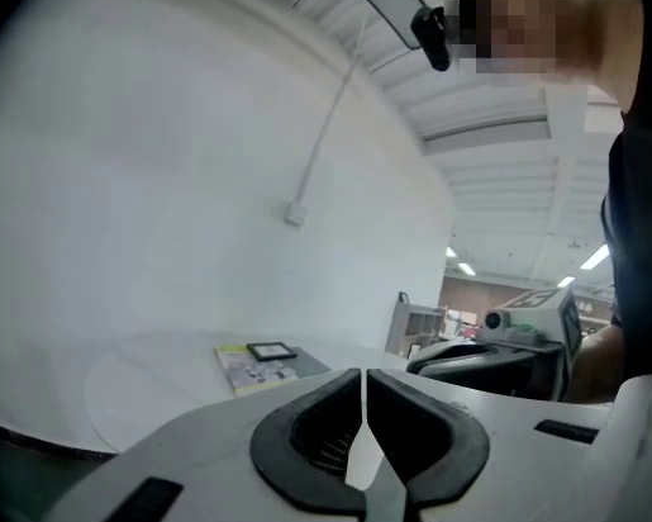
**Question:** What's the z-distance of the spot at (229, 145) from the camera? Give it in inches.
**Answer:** Somewhere near 27.9in.

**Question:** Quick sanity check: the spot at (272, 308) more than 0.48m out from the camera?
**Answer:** yes

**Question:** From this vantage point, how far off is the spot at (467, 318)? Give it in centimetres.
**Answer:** Approximately 471.8cm.

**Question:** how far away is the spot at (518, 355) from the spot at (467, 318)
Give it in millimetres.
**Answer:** 6458mm

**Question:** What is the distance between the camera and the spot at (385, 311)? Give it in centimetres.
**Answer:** 138.6cm from the camera.

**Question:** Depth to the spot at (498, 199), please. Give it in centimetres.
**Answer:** Depth: 183.9cm.

